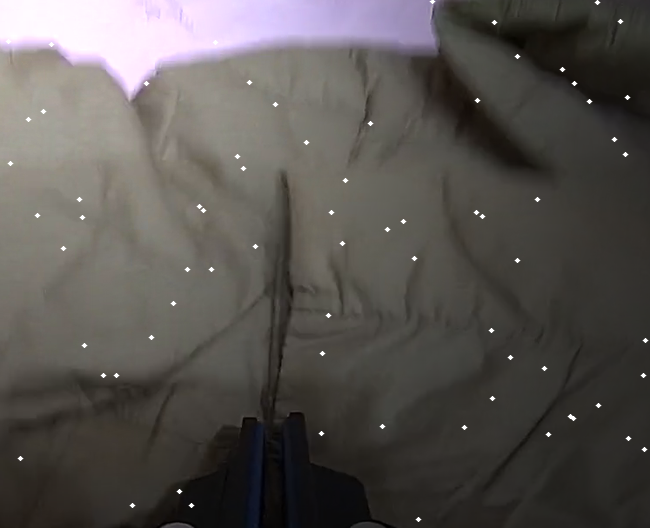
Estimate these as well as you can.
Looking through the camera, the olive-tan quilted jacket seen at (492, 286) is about 5.8 inches away.
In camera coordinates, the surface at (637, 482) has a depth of 4.3 inches.
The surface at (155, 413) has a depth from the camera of 4.5 inches.
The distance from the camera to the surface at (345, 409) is 4.6 inches.
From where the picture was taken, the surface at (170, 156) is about 6.6 inches away.
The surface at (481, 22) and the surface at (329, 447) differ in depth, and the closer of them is the surface at (329, 447).
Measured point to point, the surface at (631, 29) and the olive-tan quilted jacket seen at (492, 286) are 6.6 inches apart.
